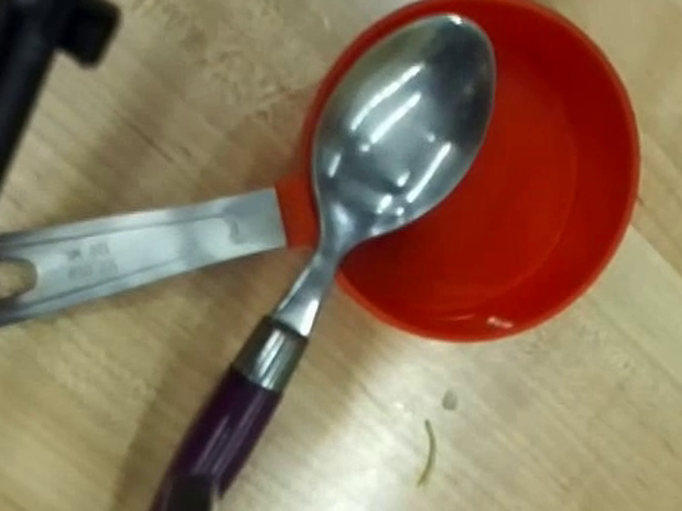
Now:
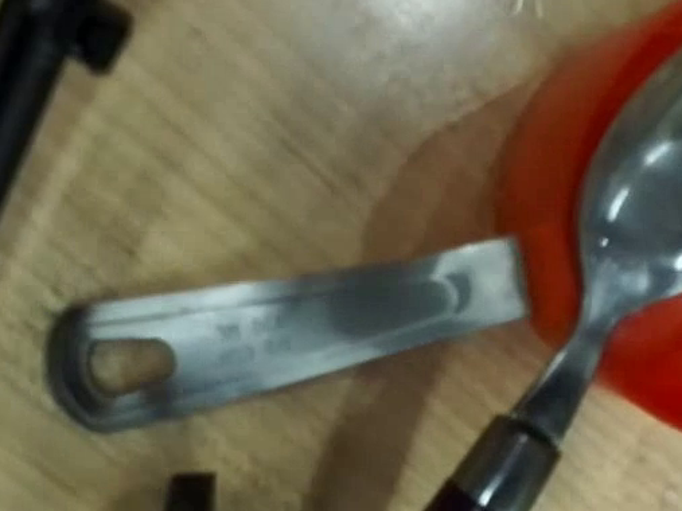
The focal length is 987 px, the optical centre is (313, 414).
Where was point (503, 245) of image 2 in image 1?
[264, 194]
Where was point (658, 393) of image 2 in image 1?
[397, 306]
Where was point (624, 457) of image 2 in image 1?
[408, 366]
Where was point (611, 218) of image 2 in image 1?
[331, 174]
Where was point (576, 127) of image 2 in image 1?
[310, 109]
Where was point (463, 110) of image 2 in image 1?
[270, 100]
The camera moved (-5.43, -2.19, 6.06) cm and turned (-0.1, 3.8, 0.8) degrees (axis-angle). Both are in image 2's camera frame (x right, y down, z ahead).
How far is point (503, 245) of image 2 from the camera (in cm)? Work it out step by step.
Same point in image 1: (264, 194)
Lens distortion: small
With the camera's turn undone = (264, 194) rotated by (0.1, -3.8, -0.8) degrees = (195, 192)
Shift in x = 195 - 503 = -308 px
Pixels from centre = 195 - 313 = -118 px
Depth = (focal length × move right - pixels from centre × move ahead) / shift = (987 × (-5.43) - (-118) × 6.06) / (-308) = (-5359.41 - (-715.08)) / (-308) = -4644.33 / (-308) = 15.1 cm
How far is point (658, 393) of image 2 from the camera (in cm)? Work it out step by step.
Same point in image 1: (397, 306)
Lens distortion: small
With the camera's turn undone = (397, 306) rotated by (0.1, -3.8, -0.8) degrees = (330, 304)
Shift in x = 330 - 658 = -328 px
Pixels from centre = 330 - 313 = 17 px
Depth = (focal length × move right - pixels from centre × move ahead) / shift = (987 × (-5.43) - 17 × 6.06) / (-328) = (-5359.41 - 103.02) / (-328) = -5462.43 / (-328) = 16.7 cm
